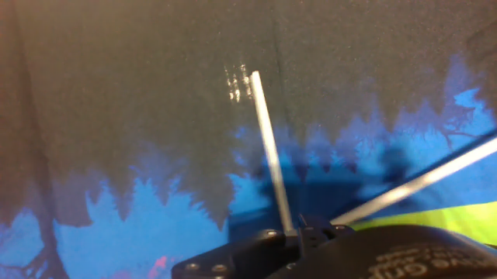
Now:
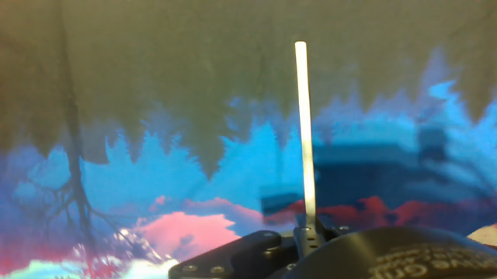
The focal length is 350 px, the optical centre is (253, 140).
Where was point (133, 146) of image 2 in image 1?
[121, 199]
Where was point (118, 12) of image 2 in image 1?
[93, 41]
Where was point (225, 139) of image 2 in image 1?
[234, 176]
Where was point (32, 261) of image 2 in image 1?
out of view
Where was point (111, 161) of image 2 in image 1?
[95, 220]
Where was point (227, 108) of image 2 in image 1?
[234, 140]
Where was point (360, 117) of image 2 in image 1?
[385, 136]
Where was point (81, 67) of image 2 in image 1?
[49, 109]
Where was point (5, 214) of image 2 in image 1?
out of view
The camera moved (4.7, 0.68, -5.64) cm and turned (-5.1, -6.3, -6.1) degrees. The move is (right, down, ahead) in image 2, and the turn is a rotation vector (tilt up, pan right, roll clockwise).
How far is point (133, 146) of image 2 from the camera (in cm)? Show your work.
In image 1: (121, 199)
Lens distortion: small
Corrected for the turn = (121, 199) rotated by (5.1, 6.3, 6.1) degrees = (161, 154)
Shift in x = 161 - 133 = 28 px
Pixels from centre = 161 - 253 = -92 px
Depth = (focal length * move right - pixels from centre * move ahead) / shift = (350 * 4.7 - (-92) * (-5.64)) / 28 = (1645 - 518.88) / 28 = 1126.12 / 28 = 40.2 cm
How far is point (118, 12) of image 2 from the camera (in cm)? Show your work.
In image 1: (93, 41)
Lens distortion: small
Corrected for the turn = (93, 41) rotated by (5.1, 6.3, 6.1) degrees = (146, -3)
Shift in x = 146 - 118 = 28 px
Pixels from centre = 146 - 253 = -107 px
Depth = (focal length * move right - pixels from centre * move ahead) / shift = (350 * 4.7 - (-107) * (-5.64)) / 28 = (1645 - 603.48) / 28 = 1041.52 / 28 = 37.2 cm
